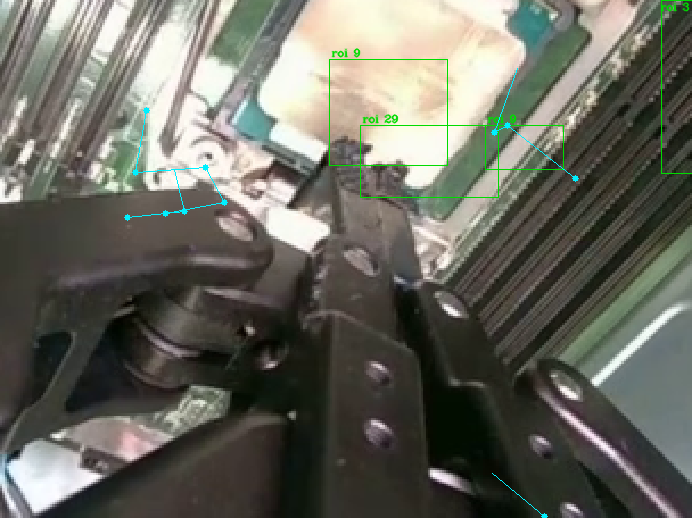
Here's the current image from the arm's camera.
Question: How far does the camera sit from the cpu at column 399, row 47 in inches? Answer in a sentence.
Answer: That's 6.4 inches.

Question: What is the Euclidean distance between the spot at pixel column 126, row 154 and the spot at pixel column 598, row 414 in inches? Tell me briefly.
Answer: ~4.4 inches

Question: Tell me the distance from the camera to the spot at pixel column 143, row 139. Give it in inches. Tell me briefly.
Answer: Around 7.0 inches.

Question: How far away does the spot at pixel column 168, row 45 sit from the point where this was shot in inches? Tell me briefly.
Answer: 6.5 inches, roughly.

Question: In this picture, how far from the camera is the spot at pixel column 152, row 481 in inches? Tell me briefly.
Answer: Approximately 2.8 inches.

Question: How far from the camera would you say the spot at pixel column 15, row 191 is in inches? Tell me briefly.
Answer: Roughly 6.6 inches from the viewpoint.

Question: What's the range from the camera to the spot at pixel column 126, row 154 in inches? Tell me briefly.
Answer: 7.1 inches.

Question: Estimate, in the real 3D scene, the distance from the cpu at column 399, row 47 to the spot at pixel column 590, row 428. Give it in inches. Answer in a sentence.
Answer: It comes to 3.3 inches.

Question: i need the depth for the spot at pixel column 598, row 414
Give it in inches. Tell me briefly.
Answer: 4.6 inches from the camera.

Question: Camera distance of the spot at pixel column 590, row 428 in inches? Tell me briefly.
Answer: 4.4 inches.

